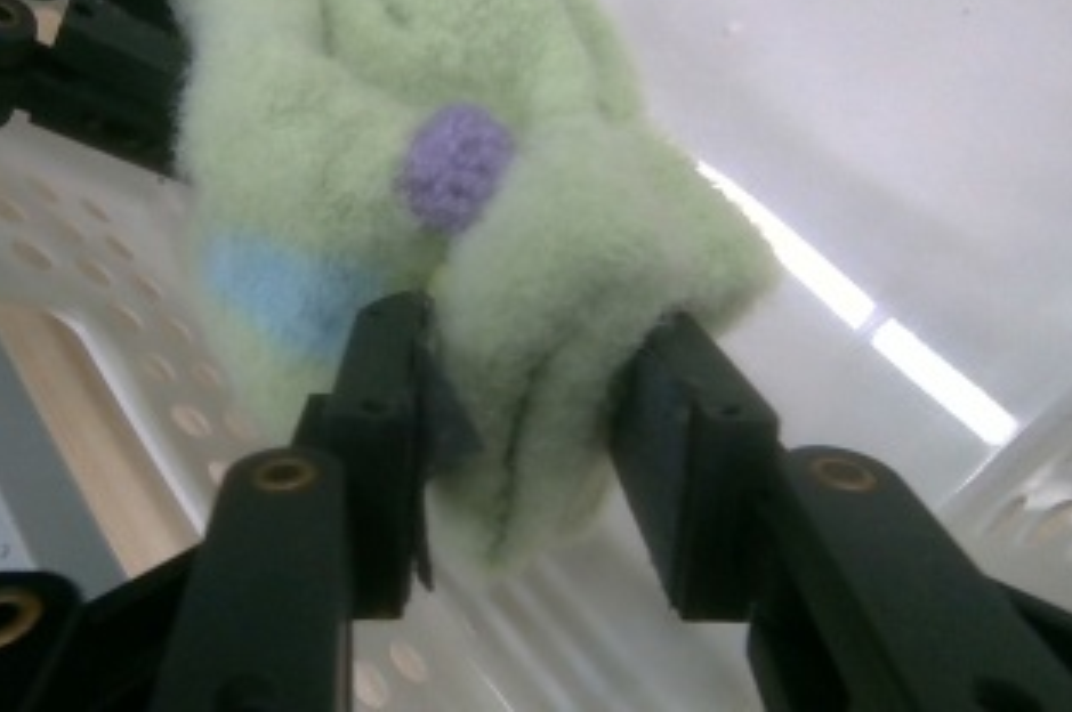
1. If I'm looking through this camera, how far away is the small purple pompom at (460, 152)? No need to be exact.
Approximately 9 cm
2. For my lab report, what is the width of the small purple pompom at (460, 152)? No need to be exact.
Approximately 1 cm
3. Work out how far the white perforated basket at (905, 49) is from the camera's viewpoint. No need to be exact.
Approximately 15 cm
